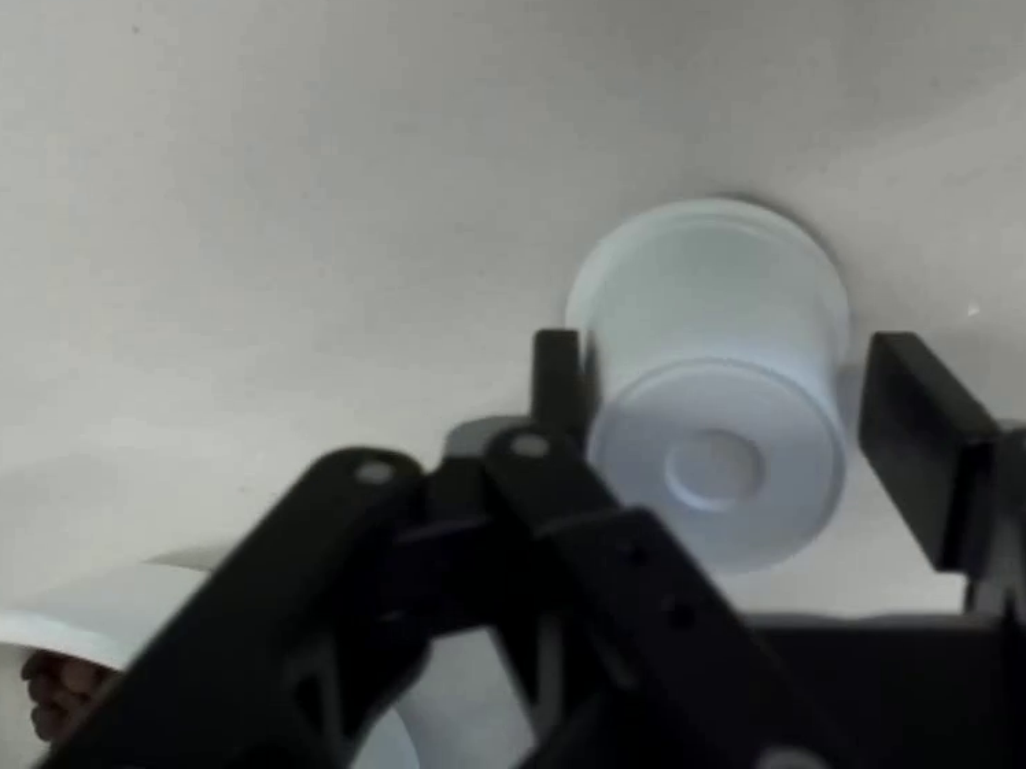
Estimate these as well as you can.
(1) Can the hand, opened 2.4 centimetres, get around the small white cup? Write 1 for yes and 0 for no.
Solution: 0
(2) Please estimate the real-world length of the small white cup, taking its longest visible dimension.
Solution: Around 6.1 centimetres, longest side.
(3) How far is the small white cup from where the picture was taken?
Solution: Approximately 14.0 centimetres.
